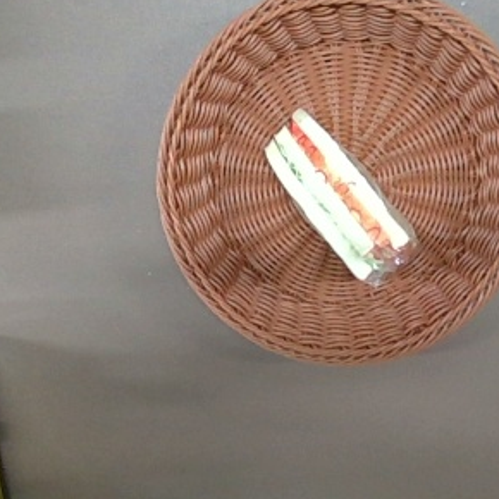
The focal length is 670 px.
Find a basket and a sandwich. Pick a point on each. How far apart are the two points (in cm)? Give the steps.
Basket: pixel (231, 255), depth ≈ 57.3 cm
Sandwich: pixel (336, 195), depth ≈ 48.1 cm
Offset in the image plane ≈ 9.2 cm
Depth offset = 57.3 - 48.1 = 9.2 cm
Distance = √(offset in the image plane² + depth offset²) = √(9.2² + 9.2²) = 13.0 cm
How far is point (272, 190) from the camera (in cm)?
56.0
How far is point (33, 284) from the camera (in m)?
0.60
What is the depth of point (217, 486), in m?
0.66
